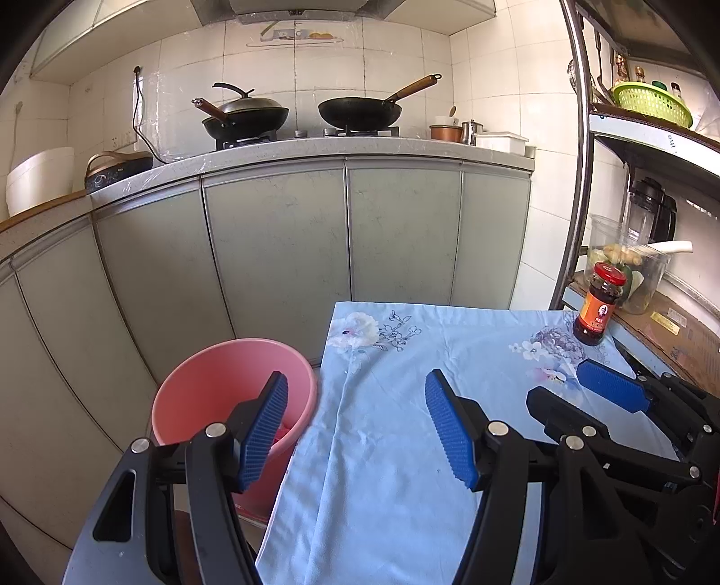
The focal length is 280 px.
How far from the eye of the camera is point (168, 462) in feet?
0.208

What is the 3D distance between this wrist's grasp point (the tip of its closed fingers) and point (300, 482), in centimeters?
16.1

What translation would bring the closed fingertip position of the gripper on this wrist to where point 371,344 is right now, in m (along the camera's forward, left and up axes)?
(0.262, -0.020, -0.021)

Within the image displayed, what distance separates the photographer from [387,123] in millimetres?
862

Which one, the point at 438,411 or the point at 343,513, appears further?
the point at 343,513

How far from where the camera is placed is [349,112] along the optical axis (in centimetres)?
78.7

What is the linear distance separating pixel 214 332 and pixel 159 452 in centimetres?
84.6

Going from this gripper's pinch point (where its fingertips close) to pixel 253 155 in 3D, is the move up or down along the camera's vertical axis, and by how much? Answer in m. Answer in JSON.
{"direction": "up", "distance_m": 0.417}

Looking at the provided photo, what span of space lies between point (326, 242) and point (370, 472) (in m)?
0.666

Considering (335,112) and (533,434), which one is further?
(335,112)

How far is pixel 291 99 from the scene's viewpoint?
978 mm

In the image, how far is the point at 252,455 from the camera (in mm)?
76

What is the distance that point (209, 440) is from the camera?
0.070 m

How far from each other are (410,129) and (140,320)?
1463 mm

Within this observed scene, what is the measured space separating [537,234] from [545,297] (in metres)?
0.268

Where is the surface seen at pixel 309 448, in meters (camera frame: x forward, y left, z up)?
(0.248, 0.049, -0.142)

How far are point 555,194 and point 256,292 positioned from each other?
1.128 meters

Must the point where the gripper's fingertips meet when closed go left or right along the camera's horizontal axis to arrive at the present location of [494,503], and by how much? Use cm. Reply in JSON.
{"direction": "right", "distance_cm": 3.3}

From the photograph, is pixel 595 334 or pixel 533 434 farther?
pixel 595 334

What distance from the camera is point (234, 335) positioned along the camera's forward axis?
839 mm

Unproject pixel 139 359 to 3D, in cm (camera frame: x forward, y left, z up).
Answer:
(73.4, 76.1, -18.7)

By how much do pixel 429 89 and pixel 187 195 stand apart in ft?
4.258

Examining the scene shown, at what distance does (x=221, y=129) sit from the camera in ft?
2.307

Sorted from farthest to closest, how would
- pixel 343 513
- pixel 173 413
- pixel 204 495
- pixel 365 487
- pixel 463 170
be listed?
pixel 463 170 → pixel 173 413 → pixel 365 487 → pixel 343 513 → pixel 204 495

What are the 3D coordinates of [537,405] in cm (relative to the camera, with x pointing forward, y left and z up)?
(12.0, -9.7, -5.4)

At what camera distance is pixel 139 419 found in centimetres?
63.5

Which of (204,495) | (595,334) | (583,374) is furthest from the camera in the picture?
(595,334)
